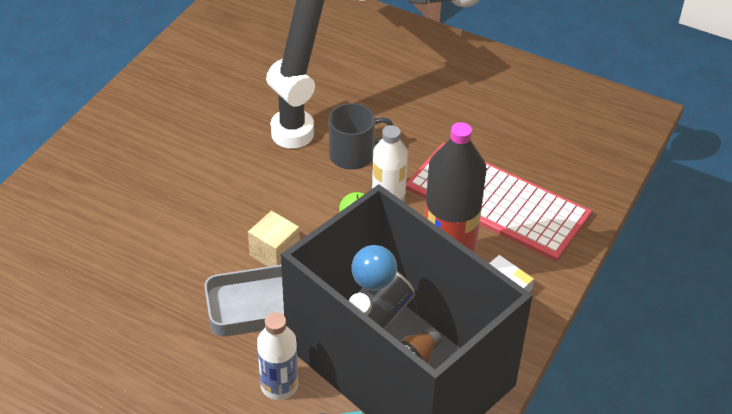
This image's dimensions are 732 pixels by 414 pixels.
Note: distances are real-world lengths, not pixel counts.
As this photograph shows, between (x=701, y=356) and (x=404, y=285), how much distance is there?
111.9cm

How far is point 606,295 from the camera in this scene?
2740 millimetres

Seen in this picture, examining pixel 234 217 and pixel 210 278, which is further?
pixel 234 217

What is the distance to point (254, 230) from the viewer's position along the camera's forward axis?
6.357ft

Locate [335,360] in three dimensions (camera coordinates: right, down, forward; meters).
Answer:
(-0.045, 0.226, 1.748)

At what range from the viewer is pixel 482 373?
167.2 centimetres

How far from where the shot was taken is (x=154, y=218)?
2.033m

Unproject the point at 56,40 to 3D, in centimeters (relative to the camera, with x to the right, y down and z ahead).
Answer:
(-87.0, -47.0, 333.9)

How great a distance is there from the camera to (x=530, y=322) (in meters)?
1.894

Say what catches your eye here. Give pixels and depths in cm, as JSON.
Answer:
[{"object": "tray", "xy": [243, 299], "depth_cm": 191.2}]

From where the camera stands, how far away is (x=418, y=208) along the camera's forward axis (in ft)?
6.757

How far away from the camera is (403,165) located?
1.995 meters

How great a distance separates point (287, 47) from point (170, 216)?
35.2 centimetres

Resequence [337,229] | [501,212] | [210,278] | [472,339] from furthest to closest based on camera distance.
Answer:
[501,212] > [210,278] > [337,229] > [472,339]

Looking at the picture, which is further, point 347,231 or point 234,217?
point 234,217

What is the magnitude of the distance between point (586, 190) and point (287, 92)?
55.2 centimetres

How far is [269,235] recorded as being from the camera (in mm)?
1930

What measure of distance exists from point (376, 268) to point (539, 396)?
963 mm
